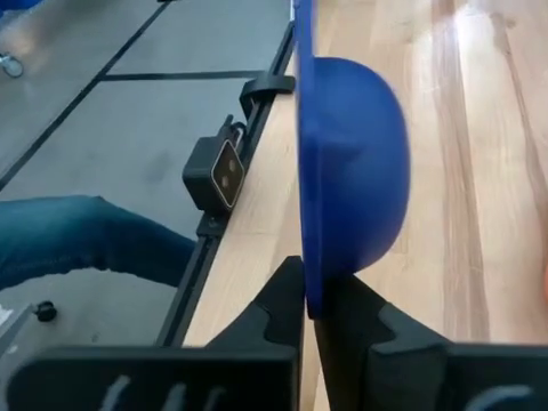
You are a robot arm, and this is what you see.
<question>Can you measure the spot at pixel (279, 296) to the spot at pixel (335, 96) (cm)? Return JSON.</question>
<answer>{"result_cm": 4.5}</answer>
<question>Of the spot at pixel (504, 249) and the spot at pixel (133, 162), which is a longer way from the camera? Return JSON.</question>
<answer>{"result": "spot at pixel (133, 162)"}</answer>
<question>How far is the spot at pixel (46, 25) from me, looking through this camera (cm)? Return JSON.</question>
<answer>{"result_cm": 327.7}</answer>
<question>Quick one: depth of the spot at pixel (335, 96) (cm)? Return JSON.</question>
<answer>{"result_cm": 8.1}</answer>
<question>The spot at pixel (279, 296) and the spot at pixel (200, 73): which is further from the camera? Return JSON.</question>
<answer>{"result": "spot at pixel (200, 73)"}</answer>
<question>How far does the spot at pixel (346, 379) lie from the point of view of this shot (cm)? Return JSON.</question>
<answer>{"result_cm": 6.8}</answer>
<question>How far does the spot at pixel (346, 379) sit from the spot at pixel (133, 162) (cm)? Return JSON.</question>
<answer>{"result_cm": 187.6}</answer>
